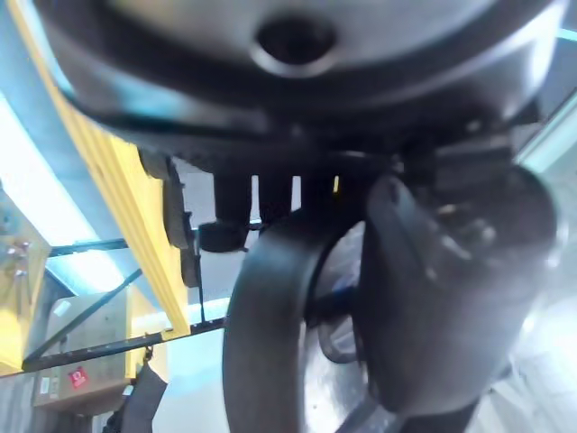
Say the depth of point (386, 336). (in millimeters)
62
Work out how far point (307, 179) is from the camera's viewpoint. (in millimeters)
85
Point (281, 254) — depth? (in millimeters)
77
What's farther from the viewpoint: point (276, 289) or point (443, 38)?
point (276, 289)
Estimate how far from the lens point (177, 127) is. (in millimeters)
48
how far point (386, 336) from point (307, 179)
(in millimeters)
50
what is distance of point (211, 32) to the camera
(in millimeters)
39
